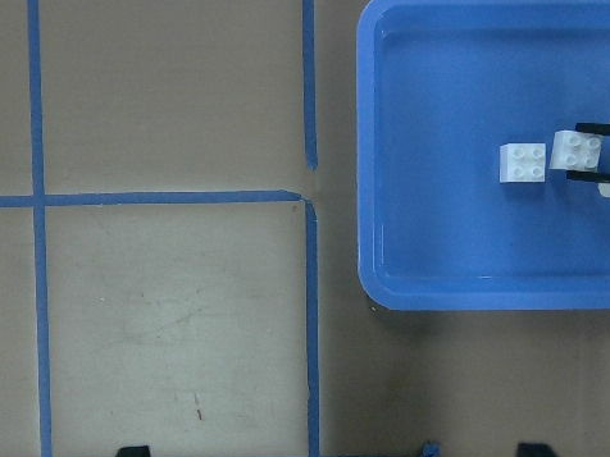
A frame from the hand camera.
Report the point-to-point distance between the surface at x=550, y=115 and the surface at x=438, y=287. 180 mm.
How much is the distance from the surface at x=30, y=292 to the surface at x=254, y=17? 316 mm.
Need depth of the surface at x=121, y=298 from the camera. 526 mm.
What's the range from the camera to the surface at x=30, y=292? 525 mm.
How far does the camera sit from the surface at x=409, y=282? 523 mm.
